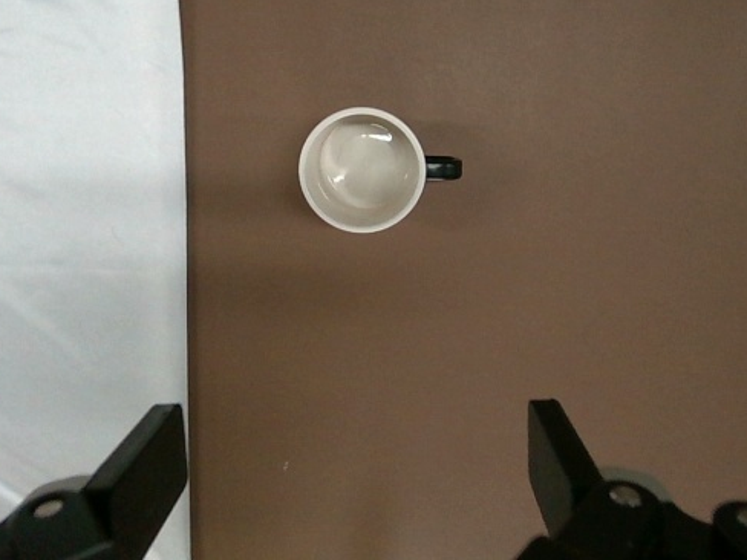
approach-axis distance from the jaw tips to the cup at column 365, row 169:
37 cm.
hand-cam up/down offset from the tool axis to the cup at column 365, row 169:
4 cm up.
